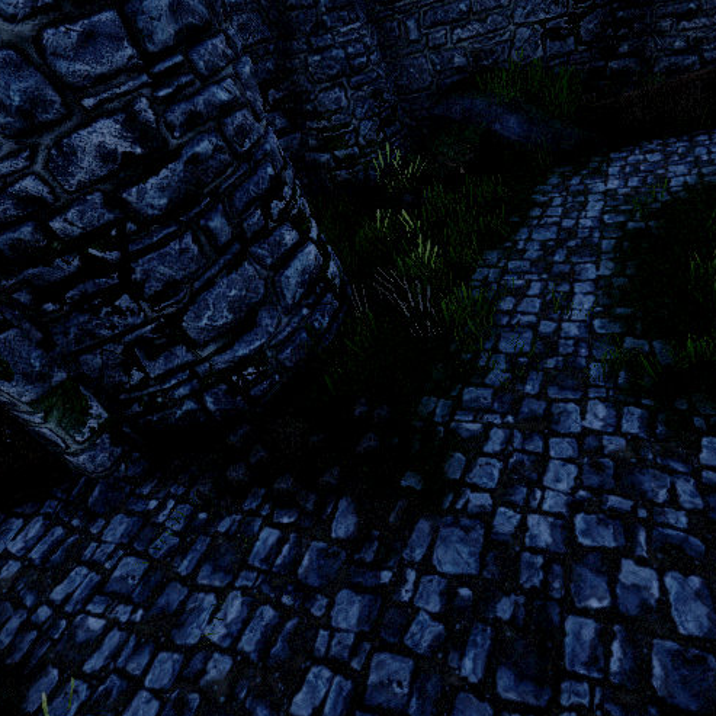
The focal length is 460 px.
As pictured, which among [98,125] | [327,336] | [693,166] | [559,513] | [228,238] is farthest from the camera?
[693,166]

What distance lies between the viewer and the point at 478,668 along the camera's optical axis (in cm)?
332

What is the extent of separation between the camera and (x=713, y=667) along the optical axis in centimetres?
290

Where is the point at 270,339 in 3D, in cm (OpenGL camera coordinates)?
(-110, 26, -615)

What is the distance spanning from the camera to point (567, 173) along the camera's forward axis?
8.85 meters

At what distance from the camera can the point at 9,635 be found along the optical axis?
4.66 m

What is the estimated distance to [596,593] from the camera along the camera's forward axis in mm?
3387

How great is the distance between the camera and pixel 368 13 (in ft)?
31.4

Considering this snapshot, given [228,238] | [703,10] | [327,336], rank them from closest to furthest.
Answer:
[228,238], [327,336], [703,10]

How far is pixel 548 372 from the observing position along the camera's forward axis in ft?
17.0

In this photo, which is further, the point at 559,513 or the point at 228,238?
the point at 228,238

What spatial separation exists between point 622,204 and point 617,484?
5.50 m

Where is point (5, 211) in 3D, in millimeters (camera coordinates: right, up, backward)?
(-3008, 1278, -4226)

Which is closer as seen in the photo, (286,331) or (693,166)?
(286,331)

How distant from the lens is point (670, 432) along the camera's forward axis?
167 inches

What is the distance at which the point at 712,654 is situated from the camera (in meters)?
2.95

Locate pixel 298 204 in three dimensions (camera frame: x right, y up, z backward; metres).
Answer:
(-0.82, 2.22, -6.64)

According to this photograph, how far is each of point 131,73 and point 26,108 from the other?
94 cm

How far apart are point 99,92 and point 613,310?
5954 mm

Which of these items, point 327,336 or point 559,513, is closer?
point 559,513

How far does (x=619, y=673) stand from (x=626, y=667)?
6cm

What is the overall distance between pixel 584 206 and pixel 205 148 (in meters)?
6.20

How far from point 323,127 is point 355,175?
1.19 m
